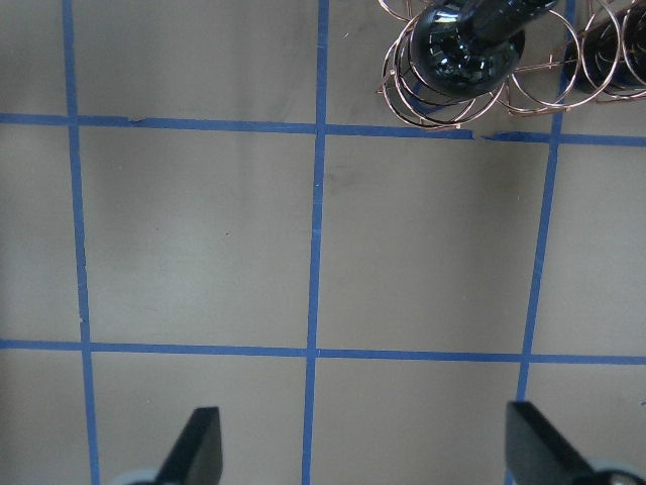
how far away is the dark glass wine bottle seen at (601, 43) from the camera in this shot 385 mm.
